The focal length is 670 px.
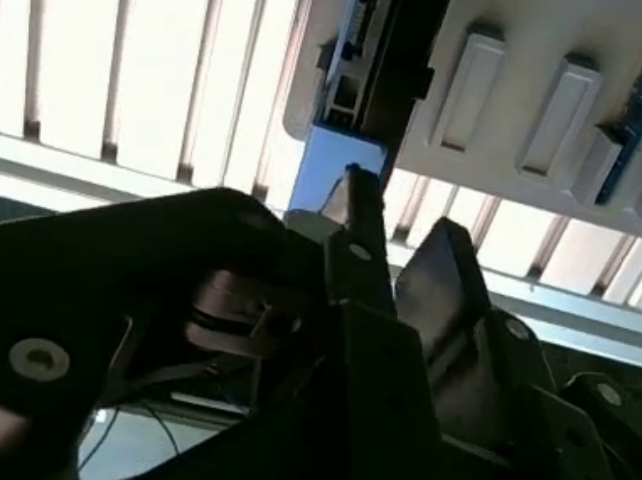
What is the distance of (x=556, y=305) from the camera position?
0.378 meters

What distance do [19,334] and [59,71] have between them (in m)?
0.293

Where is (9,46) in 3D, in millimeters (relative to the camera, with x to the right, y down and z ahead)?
(-149, -93, 330)

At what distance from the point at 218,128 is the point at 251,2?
0.064 m

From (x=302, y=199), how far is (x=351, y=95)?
0.102 feet

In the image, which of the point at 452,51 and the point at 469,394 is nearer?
the point at 469,394

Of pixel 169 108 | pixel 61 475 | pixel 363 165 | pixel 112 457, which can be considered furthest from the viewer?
pixel 112 457

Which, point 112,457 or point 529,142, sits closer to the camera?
point 529,142

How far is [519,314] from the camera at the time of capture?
0.380 m

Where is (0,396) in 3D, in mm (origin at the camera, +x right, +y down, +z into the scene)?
(-31, 15, 65)

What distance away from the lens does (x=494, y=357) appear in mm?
109

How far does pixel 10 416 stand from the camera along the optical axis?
64 mm

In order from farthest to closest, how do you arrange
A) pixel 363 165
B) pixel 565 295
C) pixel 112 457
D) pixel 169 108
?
pixel 112 457
pixel 565 295
pixel 169 108
pixel 363 165

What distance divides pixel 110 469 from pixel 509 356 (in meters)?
1.473

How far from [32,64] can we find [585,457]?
1.069 ft

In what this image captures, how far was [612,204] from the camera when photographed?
0.340 metres

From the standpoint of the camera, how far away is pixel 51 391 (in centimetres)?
6.8

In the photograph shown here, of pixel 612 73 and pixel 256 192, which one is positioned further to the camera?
pixel 256 192

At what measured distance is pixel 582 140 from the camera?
32.3 cm

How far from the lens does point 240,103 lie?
0.336 meters

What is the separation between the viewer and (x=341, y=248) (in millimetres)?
116

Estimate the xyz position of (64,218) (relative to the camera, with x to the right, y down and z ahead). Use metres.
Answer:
(-0.035, -0.003, 0.094)

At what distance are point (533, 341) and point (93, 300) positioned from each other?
0.248ft
